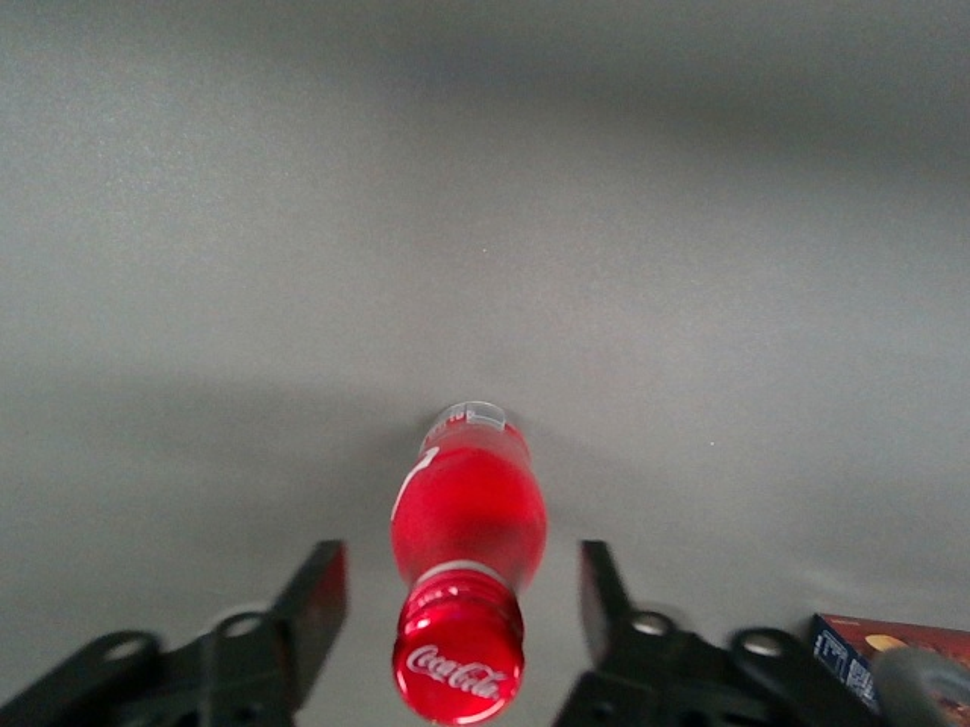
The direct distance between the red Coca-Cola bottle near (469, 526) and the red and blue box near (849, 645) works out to 23.9 cm.
